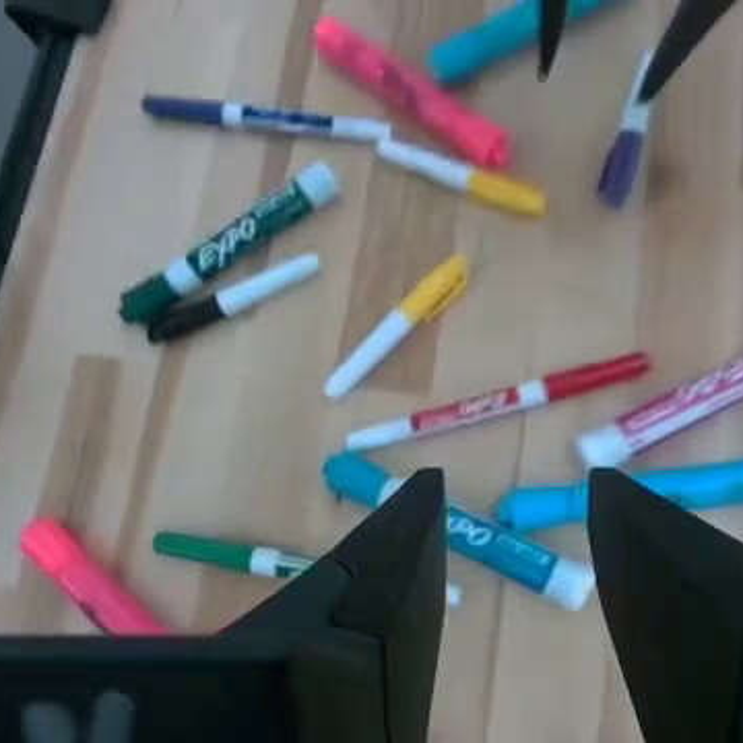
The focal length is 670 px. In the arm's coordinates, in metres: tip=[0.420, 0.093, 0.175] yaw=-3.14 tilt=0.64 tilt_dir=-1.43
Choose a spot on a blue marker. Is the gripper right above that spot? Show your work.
Blue marker: pixel (481, 541)
Spot straight below the gripper: (520, 533)
Offset right in the image ≈ -0.015 m
Offset up in the image ≈ -0.003 m
Image right, in the arm's axes = (cos(yaw), sin(yaw)) = (cos(-3.14), sin(-3.14)) = (-1.000, -0.002)
Image up, in the arm's axes = (-sin(yaw), cos(yaw)) = (0.002, -1.000)
Move = offset right × image right + offset up × image up = -0.015 × (-1.000, -0.002) + (-0.003) × (0.002, -1.000) = (0.015, 0.003) m
Goal = tip + move = (0.420, 0.093) + (0.015, 0.003) = (0.435, 0.096) m
Distance to move = √(0.015² + 0.003²) = 0.015 m
Lined up (within 0.02 m)? 0.015 < 0.02, so yes
